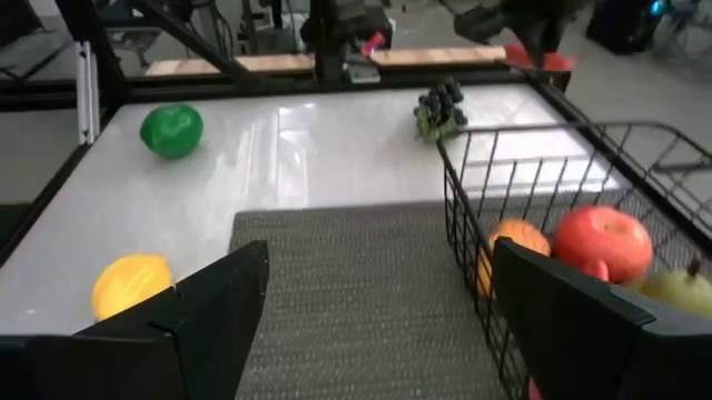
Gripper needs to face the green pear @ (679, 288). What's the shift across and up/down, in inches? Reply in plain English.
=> In the wrist camera view, aligning the jaws with the green pear @ (679, 288) takes a move of 8.3 inches to the right and 3.4 inches down.
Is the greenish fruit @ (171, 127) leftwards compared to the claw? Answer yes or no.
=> Yes
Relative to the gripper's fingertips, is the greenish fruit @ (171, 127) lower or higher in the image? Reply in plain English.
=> The greenish fruit @ (171, 127) is higher in the image.
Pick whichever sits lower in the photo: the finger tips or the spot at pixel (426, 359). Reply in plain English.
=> The spot at pixel (426, 359) is lower in the photo.
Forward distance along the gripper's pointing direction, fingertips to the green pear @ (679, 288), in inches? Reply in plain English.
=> Along the tool axis, the green pear @ (679, 288) sits beyond the tool tip by 4.2 inches.
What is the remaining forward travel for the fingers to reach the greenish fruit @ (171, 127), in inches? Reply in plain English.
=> The remaining forward travel before the fingers are even with the greenish fruit @ (171, 127) is 14.5 inches.
